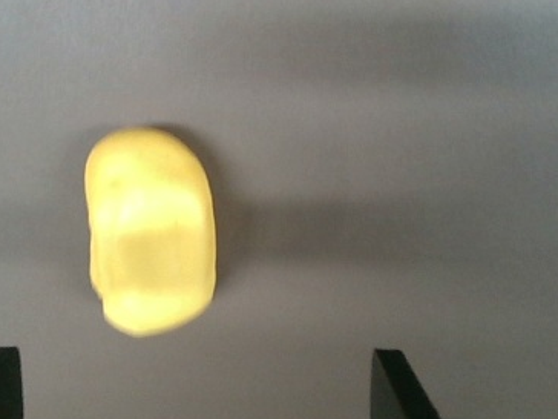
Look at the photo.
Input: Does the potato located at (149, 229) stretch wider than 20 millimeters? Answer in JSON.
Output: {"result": true}
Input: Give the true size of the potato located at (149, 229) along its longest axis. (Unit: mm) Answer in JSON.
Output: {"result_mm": 89}
